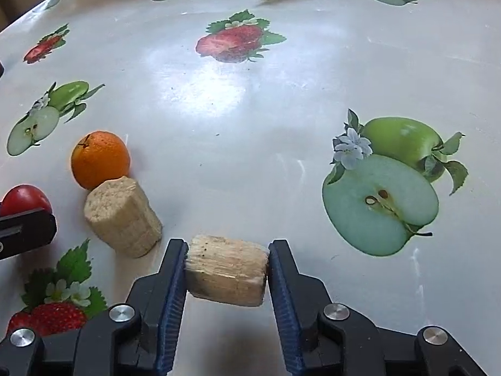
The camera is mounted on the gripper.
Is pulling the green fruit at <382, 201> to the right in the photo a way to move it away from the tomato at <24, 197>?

Yes.

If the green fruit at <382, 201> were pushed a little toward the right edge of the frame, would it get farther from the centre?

Yes.

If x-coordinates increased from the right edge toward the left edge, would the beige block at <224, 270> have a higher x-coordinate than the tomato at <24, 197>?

No.

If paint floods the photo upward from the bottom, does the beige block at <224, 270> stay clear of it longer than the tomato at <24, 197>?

No.

